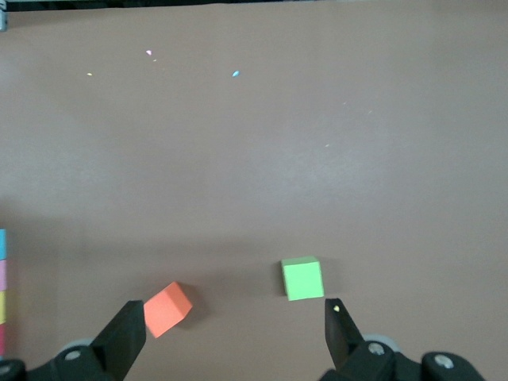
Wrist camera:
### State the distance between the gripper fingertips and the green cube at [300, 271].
14.6in

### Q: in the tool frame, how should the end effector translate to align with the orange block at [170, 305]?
Left 5.2in; down 7.0in

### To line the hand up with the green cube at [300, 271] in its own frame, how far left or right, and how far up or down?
Right 3.5in; down 4.5in

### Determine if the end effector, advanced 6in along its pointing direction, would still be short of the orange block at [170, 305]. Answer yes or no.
Yes

